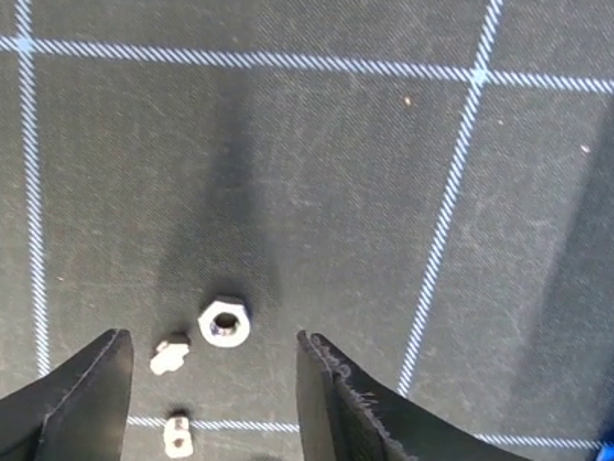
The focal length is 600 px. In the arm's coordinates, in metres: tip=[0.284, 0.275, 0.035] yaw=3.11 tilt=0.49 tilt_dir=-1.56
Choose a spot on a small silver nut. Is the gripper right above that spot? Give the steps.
Small silver nut: at (225, 324)
Where the gripper would land: (214, 322)
Gap right in the image ≈ 0.003 m
Gap up in the image ≈ -0.003 m
Image right, in the arm's axes = (cos(yaw), sin(yaw)) = (cos(3.11), sin(3.11)) = (-1.000, 0.032)
Image up, in the arm's axes = (-sin(yaw), cos(yaw)) = (-0.032, -1.000)
Move = gap right × image right + gap up × image up = 0.003 × (-1.000, 0.032) + (-0.003) × (-0.032, -1.000) = (-0.003, 0.003) m
Target = tip + move = (0.284, 0.275) + (-0.003, 0.003) = (0.281, 0.278) m
Length of the move = √((-0.003)² + 0.003²) = 0.004 m
Lined up (within 0.02 m)? 0.004 < 0.02, so yes
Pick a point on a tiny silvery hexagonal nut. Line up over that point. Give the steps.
Tiny silvery hexagonal nut: at (178, 440)
Where the gripper would land: (214, 322)
Gap right in the image ≈ -0.012 m
Gap up in the image ≈ -0.044 m
Image right, in the arm's axes = (cos(yaw), sin(yaw)) = (cos(3.11), sin(3.11)) = (-1.000, 0.032)
Image up, in the arm's axes = (-sin(yaw), cos(yaw)) = (-0.032, -1.000)
Move = gap right × image right + gap up × image up = -0.012 × (-1.000, 0.032) + (-0.044) × (-0.032, -1.000) = (0.013, 0.044) m
Target = tip + move = (0.284, 0.275) + (0.013, 0.044) = (0.297, 0.319) m
Length of the move = √(0.013² + 0.044²) = 0.046 m
Lined up before the move (within 0.02 m)? 0.046 ≥ 0.02, so no
